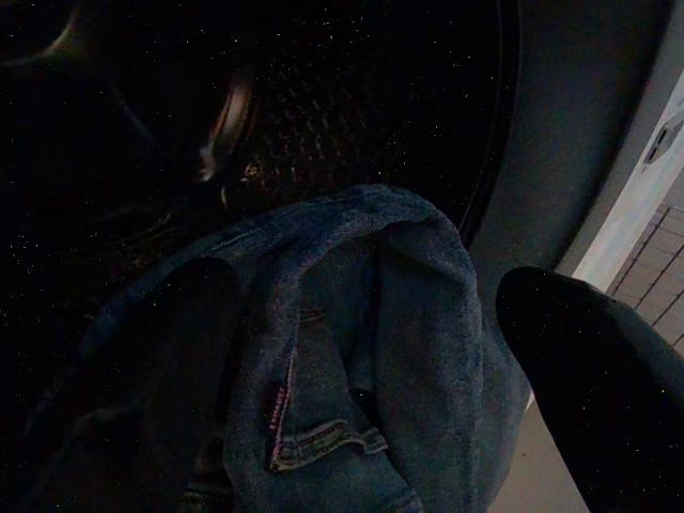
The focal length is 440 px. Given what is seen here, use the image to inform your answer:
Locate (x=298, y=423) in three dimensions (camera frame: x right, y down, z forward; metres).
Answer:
(-0.018, 0.066, 0.172)

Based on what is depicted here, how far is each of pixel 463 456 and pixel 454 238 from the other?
10.3 centimetres

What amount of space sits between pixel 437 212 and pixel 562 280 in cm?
12.4

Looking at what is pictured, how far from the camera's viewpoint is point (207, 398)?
82 mm

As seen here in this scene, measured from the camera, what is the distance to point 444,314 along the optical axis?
202 mm

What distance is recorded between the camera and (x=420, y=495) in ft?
0.676

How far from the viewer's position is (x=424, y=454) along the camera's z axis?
0.677 ft

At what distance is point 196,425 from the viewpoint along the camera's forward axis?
0.076 meters

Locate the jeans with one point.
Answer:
(354, 364)

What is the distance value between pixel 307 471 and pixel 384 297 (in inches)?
3.36

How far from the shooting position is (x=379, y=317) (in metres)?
0.217

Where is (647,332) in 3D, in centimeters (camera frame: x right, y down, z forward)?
(4.6, 1.2, 6.6)

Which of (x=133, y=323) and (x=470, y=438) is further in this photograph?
(x=470, y=438)

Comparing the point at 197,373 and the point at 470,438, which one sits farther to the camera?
the point at 470,438

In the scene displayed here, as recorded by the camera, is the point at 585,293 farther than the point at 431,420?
No

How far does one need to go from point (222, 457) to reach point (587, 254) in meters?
0.243

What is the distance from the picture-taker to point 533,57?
0.724 feet

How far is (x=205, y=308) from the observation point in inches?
3.16
